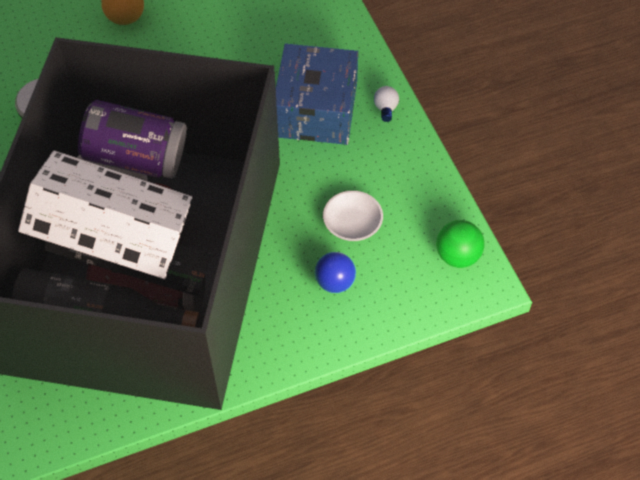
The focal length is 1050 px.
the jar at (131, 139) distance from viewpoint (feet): 4.4
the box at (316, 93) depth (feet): 5.1
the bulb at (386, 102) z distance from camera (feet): 5.2
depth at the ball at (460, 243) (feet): 4.7
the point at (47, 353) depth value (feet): 4.3
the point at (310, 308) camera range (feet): 4.7
